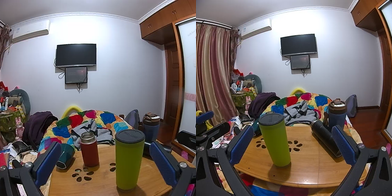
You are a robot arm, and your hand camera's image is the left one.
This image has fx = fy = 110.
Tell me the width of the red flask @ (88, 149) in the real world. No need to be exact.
2 inches
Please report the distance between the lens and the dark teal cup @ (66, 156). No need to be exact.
14 inches
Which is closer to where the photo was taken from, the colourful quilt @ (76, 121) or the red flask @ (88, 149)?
the red flask
